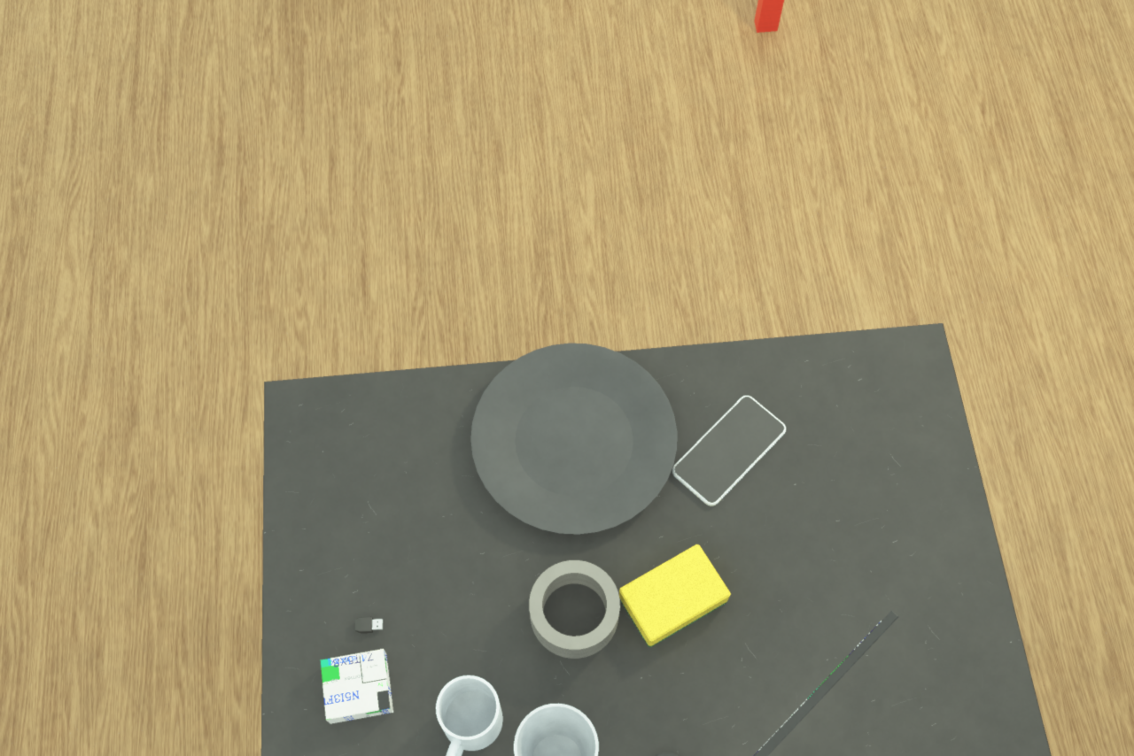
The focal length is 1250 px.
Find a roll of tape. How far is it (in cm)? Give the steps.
Pixel: (585, 578)
Edge pixels: (574, 560), (574, 658)
Size in the image = 658 - 560 = 98 px
Actual size ≈ 11.3 cm
Depth = focal length × actual size / size in the image = 1250 × 11.3 / 98 = 144.1 cm
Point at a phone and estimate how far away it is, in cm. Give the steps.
Pixel: (728, 451)
Edge pixels: (690, 490), (768, 411)
Size in the image = √((768 - 690)² + (490 - 411)²) = 111 px
Actual size ≈ 14.8 cm
Depth = focal length × actual size / size in the image = 1250 × 14.8 / 111 = 166.7 cm
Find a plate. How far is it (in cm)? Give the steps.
Pixel: (574, 438)
Edge pixels: (471, 438), (676, 438)
Size in the image = 676 - 471 = 205 px
Actual size ≈ 25.9 cm
Depth = focal length × actual size / size in the image = 1250 × 25.9 / 205 = 157.9 cm
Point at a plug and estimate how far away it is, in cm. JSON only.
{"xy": [368, 625], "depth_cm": 148.7}
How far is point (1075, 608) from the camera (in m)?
2.286
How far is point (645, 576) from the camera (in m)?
1.487
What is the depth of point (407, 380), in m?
1.635
